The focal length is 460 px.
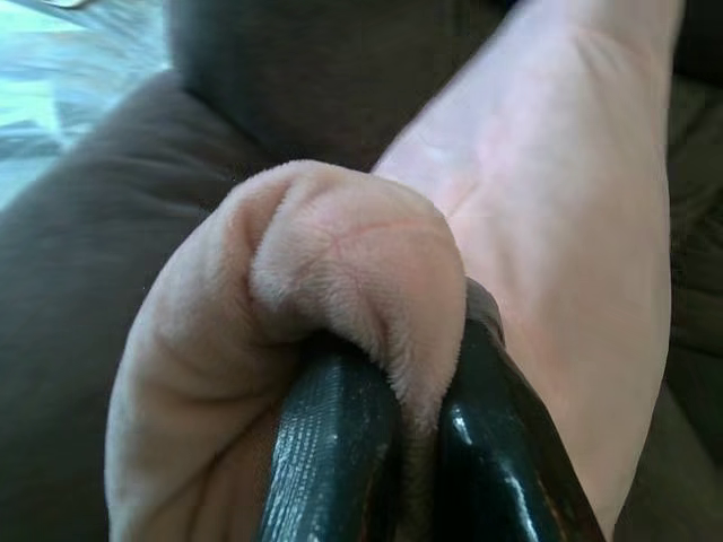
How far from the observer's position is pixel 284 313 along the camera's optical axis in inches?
2.67

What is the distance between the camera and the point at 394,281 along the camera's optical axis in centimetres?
6.1

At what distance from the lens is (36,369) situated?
24.3 cm

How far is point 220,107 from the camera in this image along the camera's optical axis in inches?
18.52

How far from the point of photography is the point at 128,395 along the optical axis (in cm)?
8.8

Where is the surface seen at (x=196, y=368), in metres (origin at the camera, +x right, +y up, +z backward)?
(-0.030, -0.018, -0.081)

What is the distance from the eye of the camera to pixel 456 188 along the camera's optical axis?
17.4 centimetres

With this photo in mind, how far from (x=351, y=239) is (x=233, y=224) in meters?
0.022

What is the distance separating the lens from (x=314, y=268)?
62mm

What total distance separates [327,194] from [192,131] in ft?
1.391

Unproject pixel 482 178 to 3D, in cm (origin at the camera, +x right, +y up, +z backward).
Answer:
(4.6, 3.3, -17.6)

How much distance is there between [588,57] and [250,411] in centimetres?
23.1

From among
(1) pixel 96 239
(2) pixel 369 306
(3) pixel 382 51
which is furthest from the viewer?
(3) pixel 382 51

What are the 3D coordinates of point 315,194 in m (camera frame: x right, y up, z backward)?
(-0.007, 0.011, -0.070)

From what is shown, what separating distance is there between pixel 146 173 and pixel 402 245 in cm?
38.0

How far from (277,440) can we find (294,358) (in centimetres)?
2.4

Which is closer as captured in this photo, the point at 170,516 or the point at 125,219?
the point at 170,516

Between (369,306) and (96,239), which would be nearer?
(369,306)

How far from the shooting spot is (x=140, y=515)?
0.092 m

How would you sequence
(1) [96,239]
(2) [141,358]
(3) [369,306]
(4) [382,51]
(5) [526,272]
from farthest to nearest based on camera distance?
(4) [382,51] → (1) [96,239] → (5) [526,272] → (2) [141,358] → (3) [369,306]

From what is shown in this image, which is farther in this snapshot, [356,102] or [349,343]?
[356,102]

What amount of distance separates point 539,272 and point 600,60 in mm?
153

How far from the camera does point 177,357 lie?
8.1cm
